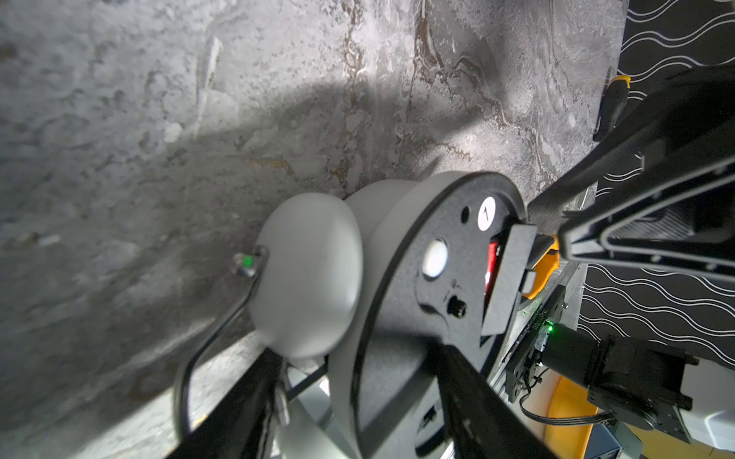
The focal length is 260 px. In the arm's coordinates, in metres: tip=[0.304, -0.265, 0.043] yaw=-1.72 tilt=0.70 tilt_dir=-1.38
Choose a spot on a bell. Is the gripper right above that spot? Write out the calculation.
Bell: at (307, 274)
Going straight down, the gripper lands at: (362, 362)
Error right in the image: about -0.023 m
Error up in the image: about 0.042 m
Image right, in the arm's axes = (cos(yaw), sin(yaw)) = (cos(-1.72), sin(-1.72)) = (-0.149, -0.989)
Image up, in the arm's axes = (-sin(yaw), cos(yaw)) = (0.989, -0.149)
Move = error right * image right + error up * image up = -0.023 * (-0.149, -0.989) + 0.042 * (0.989, -0.149) = (0.045, 0.016) m
Target = tip + move = (0.304, -0.265) + (0.045, 0.016) = (0.349, -0.249) m
Length of the move = sqrt(0.045^2 + 0.016^2) = 0.048 m
Lined up (within 0.02 m)? 0.048 >= 0.02, so no
